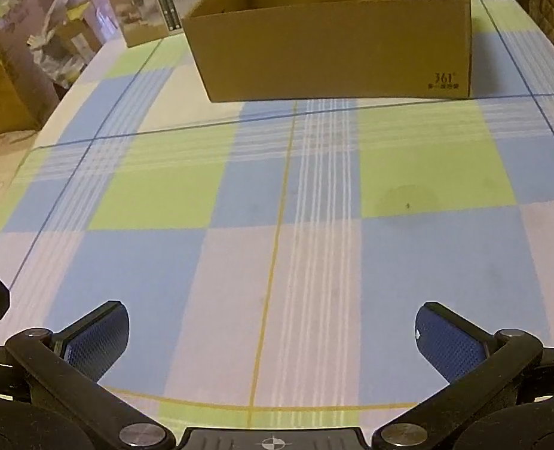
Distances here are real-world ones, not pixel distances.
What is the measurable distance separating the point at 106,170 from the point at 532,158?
0.488m

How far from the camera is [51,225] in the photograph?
47.4 cm

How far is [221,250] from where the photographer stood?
40.2cm

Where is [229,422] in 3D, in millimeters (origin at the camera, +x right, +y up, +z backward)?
(-33, -138, -289)

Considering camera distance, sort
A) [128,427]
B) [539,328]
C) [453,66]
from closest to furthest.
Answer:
[128,427]
[539,328]
[453,66]

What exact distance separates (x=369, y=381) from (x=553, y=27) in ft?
2.652

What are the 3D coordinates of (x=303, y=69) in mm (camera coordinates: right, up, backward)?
(31, 180, -497)

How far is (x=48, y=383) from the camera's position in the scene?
69 mm

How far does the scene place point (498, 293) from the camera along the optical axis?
0.311 m

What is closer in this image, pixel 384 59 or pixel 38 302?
pixel 38 302

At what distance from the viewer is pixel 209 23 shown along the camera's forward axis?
474 mm

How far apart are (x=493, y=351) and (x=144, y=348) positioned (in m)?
0.310

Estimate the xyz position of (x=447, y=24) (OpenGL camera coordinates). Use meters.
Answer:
(0.179, 0.206, -0.407)

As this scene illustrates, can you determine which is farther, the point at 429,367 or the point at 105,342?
the point at 429,367

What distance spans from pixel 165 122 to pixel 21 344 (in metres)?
0.520

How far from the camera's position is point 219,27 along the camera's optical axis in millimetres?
476

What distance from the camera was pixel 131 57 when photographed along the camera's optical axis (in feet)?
2.406

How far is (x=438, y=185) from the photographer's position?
0.397 metres

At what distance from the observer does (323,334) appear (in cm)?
32.4

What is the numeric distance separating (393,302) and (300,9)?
31.3 centimetres

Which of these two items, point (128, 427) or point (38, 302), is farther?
point (38, 302)

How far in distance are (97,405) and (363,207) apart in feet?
1.170

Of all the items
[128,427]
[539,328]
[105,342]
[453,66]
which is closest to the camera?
[128,427]
